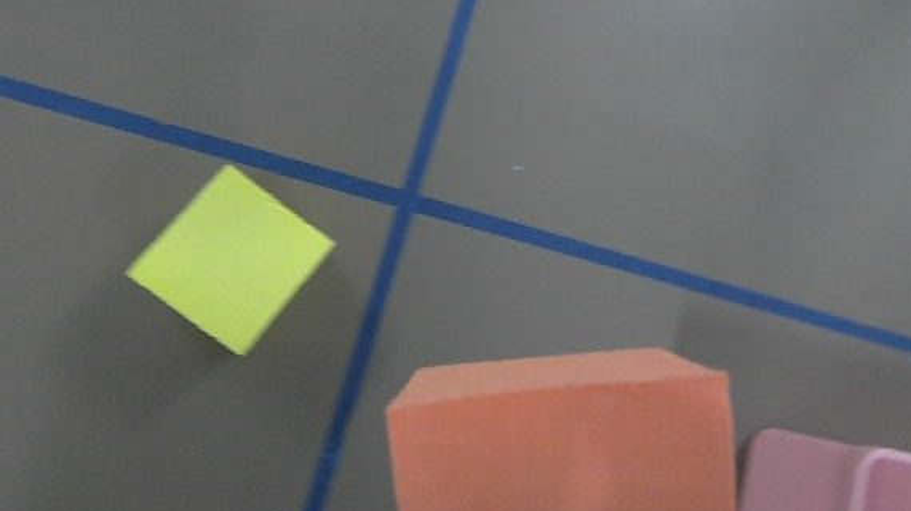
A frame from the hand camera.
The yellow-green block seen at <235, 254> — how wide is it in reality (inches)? 2.3in.
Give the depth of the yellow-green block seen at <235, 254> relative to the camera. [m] 0.320m.
